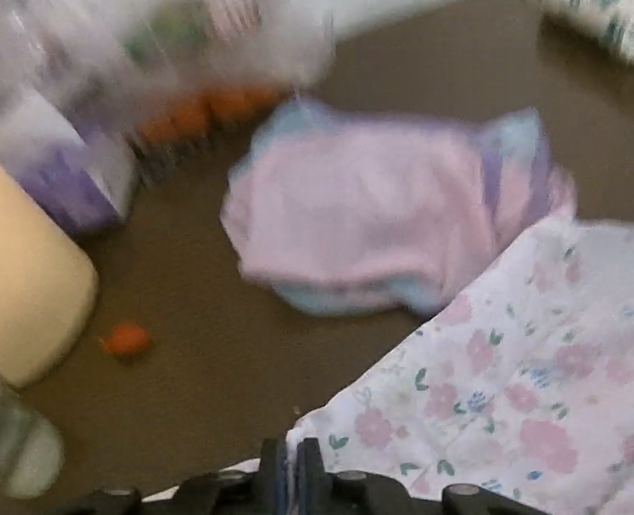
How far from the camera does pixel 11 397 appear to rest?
10.73 inches

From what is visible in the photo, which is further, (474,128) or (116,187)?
(116,187)

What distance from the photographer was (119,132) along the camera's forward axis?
1.531 ft

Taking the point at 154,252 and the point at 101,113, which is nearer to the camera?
the point at 154,252

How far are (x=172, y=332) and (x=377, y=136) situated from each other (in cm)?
19.2

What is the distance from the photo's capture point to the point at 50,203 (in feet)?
1.359

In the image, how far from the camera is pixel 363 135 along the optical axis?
355 millimetres

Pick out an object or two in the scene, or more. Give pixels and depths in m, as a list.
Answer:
- floral garment (602, 382): 0.209 m

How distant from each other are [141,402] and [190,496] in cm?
23.3

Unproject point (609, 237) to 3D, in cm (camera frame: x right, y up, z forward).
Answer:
(16.0, 1.6, 25.2)

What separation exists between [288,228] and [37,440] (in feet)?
0.687

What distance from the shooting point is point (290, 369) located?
0.921 ft

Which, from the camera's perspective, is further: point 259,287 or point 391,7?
point 391,7

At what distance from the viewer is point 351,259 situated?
11.33 inches

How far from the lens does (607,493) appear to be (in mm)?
173

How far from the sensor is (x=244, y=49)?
0.382 m

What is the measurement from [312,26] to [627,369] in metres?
0.329

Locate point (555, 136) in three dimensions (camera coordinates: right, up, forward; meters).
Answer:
(0.169, 0.090, 0.335)
